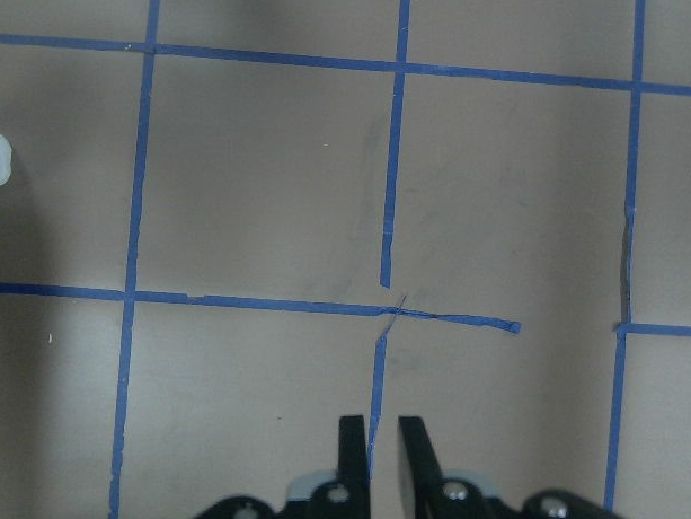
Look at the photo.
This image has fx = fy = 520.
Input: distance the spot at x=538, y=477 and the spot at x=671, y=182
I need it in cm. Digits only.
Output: 32.2
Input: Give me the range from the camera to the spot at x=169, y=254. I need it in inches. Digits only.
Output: 19.8
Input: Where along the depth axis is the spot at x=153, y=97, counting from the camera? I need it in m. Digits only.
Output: 0.505
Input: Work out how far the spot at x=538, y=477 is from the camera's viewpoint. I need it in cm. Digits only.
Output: 51.6
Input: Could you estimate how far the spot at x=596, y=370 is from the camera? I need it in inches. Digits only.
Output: 20.4
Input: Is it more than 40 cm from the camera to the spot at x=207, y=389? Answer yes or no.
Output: yes
